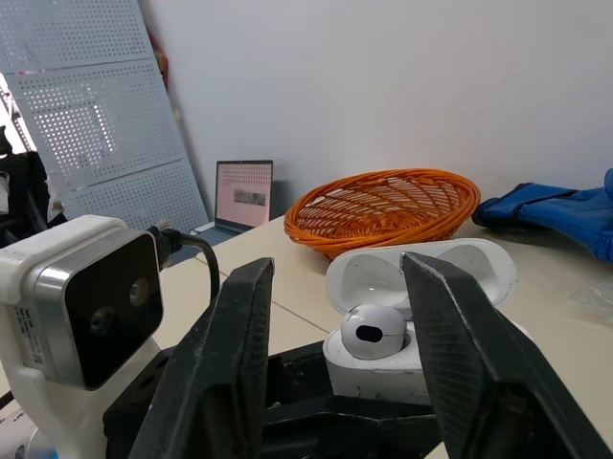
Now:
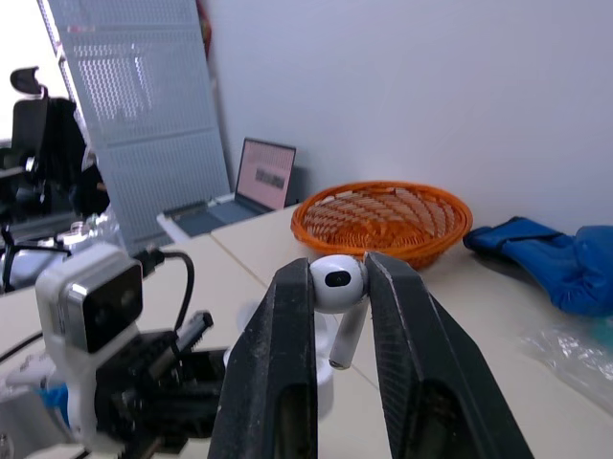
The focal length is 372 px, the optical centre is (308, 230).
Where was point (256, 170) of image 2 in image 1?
[233, 192]
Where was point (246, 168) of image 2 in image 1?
[223, 192]
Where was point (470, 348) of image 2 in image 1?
on the gripper
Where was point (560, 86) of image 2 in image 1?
[546, 37]
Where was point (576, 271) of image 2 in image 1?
[612, 218]
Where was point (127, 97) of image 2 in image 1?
[88, 137]
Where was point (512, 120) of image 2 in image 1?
[500, 82]
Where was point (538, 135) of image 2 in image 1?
[531, 92]
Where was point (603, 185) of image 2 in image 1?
[612, 129]
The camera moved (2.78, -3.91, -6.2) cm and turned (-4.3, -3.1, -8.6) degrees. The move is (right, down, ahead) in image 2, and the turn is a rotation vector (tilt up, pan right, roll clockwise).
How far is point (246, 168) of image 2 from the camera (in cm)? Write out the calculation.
In image 1: (223, 192)
Lens distortion: small
With the camera's turn undone = (223, 192) rotated by (4.3, 3.1, 8.6) degrees = (252, 153)
Disparity in y = 153 - 168 = -15 px
Pixels from centre = 153 - 230 = -77 px
Depth = (focal length * move down - pixels from centre * move ahead) / disparity = (372 * (-3.91) - (-77) * (-6.2)) / (-15) = (-1454.52 - 477.4) / (-15) = -1931.92 / (-15) = 128.8 cm
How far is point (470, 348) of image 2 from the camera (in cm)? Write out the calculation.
In image 1: it moves with the camera, so can't triangulate
Depth ~ 6.5 cm
